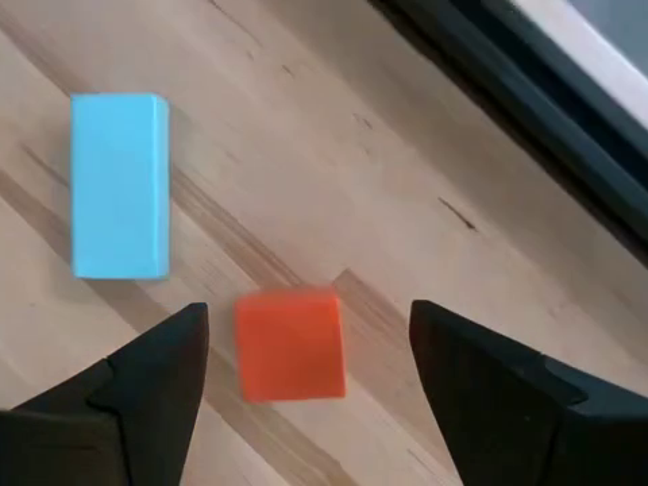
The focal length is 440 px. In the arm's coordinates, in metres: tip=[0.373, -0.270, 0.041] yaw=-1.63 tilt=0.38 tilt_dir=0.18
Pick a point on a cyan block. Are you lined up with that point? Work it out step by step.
Cyan block: at (119, 157)
Going straight down, the gripper lands at: (316, 308)
Gap right in the picture ~ -0.063 m
Gap up in the picture ~ 0.046 m
Picture right, in the arm's axes = (cos(yaw), sin(yaw)) = (cos(-1.63), sin(-1.63)) = (-0.059, -0.998)
Picture up, in the arm's axes = (-sin(yaw), cos(yaw)) = (0.998, -0.059)
Move = gap right * picture right + gap up * picture up = -0.063 * (-0.059, -0.998) + 0.046 * (0.998, -0.059) = (0.050, 0.060) m
Target = tip + move = (0.373, -0.270) + (0.050, 0.060) = (0.423, -0.210) m
Length of the move = sqrt(0.050**2 + 0.060**2) = 0.078 m
Lined up (within 0.02 m)? 0.078 >= 0.02, so no
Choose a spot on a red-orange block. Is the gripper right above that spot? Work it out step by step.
Red-orange block: at (286, 319)
Going straight down, the gripper lands at: (316, 308)
Gap right in the picture ~ -0.008 m
Gap up in the picture ~ -0.003 m
Picture right, in the arm's axes = (cos(yaw), sin(yaw)) = (cos(-1.63), sin(-1.63)) = (-0.059, -0.998)
Picture up, in the arm's axes = (-sin(yaw), cos(yaw)) = (0.998, -0.059)
Move = gap right * picture right + gap up * picture up = -0.008 * (-0.059, -0.998) + (-0.003) * (0.998, -0.059) = (-0.003, 0.008) m
Target = tip + move = (0.373, -0.270) + (-0.003, 0.008) = (0.370, -0.262) m
Length of the move = sqrt((-0.003)**2 + 0.008**2) = 0.009 m
Lined up (within 0.02 m)? 0.009 < 0.02, so yes
